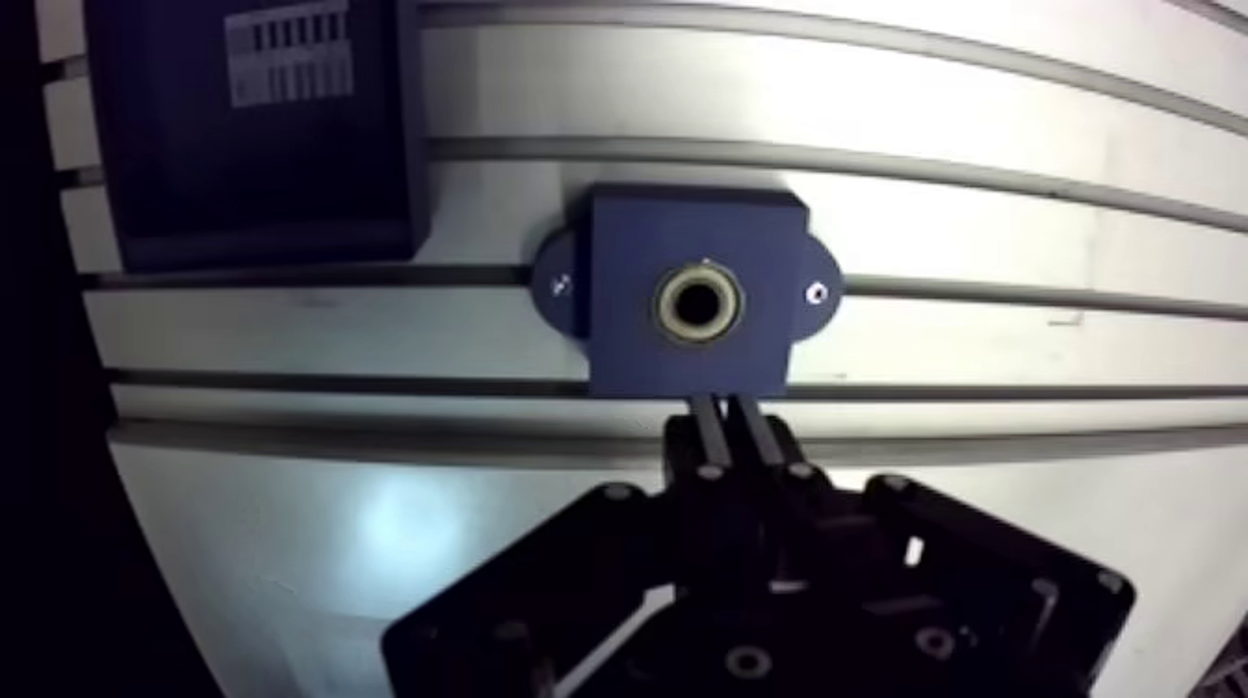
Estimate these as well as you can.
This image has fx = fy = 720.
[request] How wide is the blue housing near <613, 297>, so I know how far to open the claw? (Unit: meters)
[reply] 0.078 m.
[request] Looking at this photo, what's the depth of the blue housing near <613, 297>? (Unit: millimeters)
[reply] 249 mm.
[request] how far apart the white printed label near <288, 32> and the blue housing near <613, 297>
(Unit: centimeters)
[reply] 15.3 cm.
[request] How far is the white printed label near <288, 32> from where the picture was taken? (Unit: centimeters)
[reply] 21.8 cm.
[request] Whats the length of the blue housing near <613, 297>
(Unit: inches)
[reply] 4.7 in.
